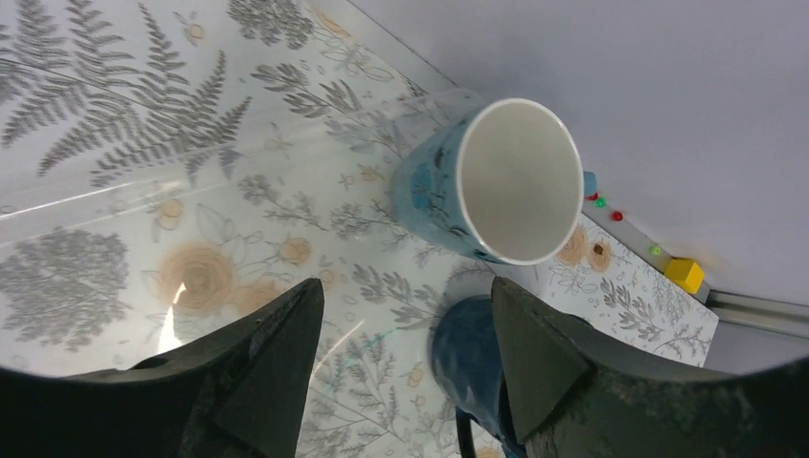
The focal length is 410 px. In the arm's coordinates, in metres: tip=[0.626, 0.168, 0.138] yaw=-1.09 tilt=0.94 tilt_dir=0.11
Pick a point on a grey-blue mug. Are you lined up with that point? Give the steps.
Grey-blue mug: at (487, 191)
Where the gripper would land if it went straight down: (319, 258)
Gap right in the picture ≈ 0.085 m
Gap up in the picture ≈ 0.041 m
Picture right, in the arm's axes = (cos(yaw), sin(yaw)) = (cos(-1.09), sin(-1.09)) = (0.462, -0.887)
Picture up, in the arm's axes = (-sin(yaw), cos(yaw)) = (0.887, 0.462)
Move = gap right * picture right + gap up * picture up = 0.085 * (0.462, -0.887) + 0.041 * (0.887, 0.462) = (0.076, -0.056) m
Target = tip + move = (0.626, 0.168) + (0.076, -0.056) = (0.702, 0.112) m
Length of the move = sqrt(0.076^2 + (-0.056)^2) = 0.094 m
Lined up (within 0.02 m)? 0.094 >= 0.02, so no
